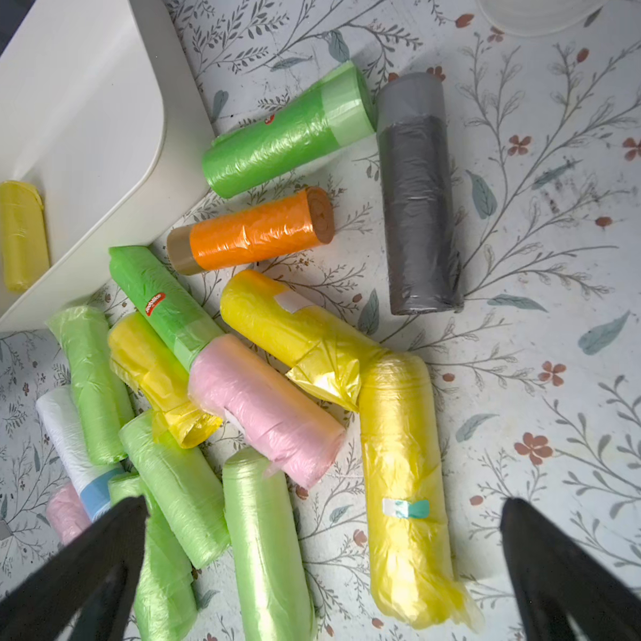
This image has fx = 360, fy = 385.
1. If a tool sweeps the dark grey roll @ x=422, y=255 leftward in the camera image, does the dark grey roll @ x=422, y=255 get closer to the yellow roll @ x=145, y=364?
yes
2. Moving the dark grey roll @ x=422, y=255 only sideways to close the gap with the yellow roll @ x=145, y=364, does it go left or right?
left
